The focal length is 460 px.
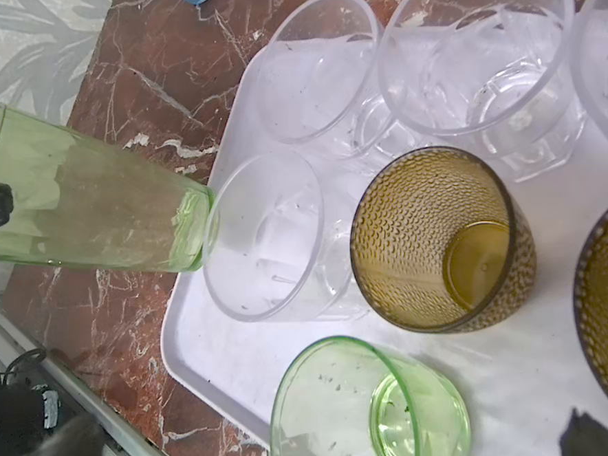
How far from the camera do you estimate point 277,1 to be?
0.430 metres

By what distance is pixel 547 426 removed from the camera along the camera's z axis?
220mm

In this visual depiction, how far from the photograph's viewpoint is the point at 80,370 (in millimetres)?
496

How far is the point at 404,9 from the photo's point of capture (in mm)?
212

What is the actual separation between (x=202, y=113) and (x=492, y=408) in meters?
0.358

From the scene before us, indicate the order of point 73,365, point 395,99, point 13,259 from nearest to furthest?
point 395,99, point 13,259, point 73,365

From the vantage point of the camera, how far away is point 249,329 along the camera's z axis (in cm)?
35.4

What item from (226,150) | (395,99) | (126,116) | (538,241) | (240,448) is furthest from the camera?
(126,116)

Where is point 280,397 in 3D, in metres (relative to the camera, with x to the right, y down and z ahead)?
(-0.010, 0.071, 0.222)

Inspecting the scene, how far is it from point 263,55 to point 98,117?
315mm

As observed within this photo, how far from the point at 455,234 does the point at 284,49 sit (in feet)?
0.737

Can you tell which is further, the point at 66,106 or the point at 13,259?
the point at 66,106

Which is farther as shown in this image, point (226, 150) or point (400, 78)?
point (226, 150)

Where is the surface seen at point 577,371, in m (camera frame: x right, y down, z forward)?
(0.126, 0.061, 0.216)

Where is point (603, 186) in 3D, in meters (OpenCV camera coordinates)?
(0.148, -0.020, 0.221)

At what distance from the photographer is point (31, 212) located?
262 millimetres

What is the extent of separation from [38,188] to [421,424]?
0.224 meters

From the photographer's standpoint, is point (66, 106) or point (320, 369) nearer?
point (320, 369)

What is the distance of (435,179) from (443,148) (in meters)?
0.030

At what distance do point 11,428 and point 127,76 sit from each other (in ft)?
1.241

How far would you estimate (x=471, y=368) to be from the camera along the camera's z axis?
0.247 m

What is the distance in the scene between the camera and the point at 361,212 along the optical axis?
0.217 m

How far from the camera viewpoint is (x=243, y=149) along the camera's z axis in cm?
40.5
